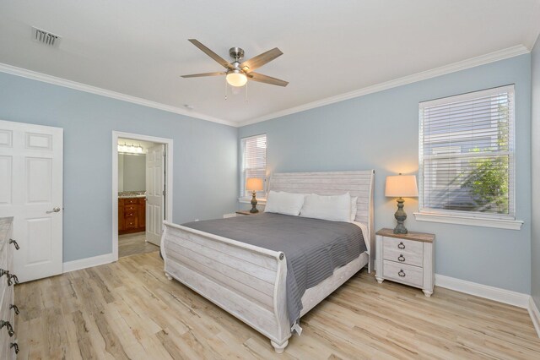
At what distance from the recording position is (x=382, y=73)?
120 inches

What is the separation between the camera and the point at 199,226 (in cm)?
285

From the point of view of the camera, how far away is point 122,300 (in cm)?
256

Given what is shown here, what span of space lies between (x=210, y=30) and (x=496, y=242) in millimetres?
3726

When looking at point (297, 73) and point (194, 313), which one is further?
point (297, 73)

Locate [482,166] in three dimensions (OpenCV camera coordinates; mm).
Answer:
(2444, -160, 2689)

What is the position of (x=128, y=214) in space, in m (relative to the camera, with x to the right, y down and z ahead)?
(-3.44, 0.83, 5.69)

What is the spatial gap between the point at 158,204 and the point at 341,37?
425cm

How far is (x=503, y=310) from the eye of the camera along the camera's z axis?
7.76ft

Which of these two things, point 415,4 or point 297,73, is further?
point 297,73

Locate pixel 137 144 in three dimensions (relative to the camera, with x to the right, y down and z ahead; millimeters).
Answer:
(-3426, -924, 6020)

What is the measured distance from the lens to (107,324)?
215 centimetres

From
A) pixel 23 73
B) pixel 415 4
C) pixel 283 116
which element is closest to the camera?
pixel 415 4

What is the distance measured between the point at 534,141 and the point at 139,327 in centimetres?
411

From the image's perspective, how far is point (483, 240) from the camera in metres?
2.64

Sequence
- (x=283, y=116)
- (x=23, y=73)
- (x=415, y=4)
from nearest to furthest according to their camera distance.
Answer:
(x=415, y=4) → (x=23, y=73) → (x=283, y=116)

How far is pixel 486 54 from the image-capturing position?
2.59m

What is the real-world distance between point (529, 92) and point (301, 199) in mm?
2871

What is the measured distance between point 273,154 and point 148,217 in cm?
301

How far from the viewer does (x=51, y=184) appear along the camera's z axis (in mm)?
3156

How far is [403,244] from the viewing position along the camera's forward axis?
2816 mm

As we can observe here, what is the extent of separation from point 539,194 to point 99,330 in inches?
161

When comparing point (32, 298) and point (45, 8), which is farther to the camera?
point (32, 298)
